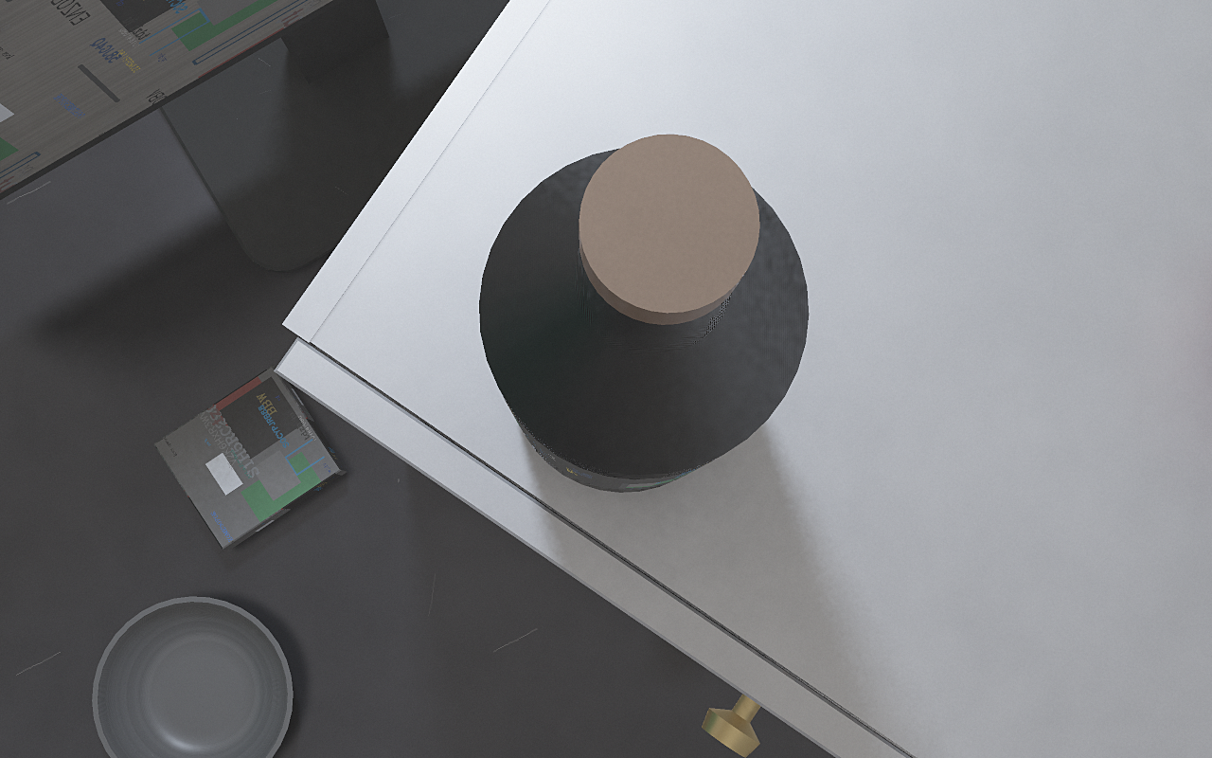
**Which is the closer of the two, the spot at 660,580 or the box at 250,458?**
The spot at 660,580

**Please tell me the depth of the bottle at 643,313 as seen from the camera. Report lengths in cm. No need to be exact. Say it as you would aloud.**
Thirty centimetres

**I'd like the distance from the camera to the bowl at 192,684. Report lengths in cm. No need to be exact. Say it as you would aloud.**
One hundred two centimetres

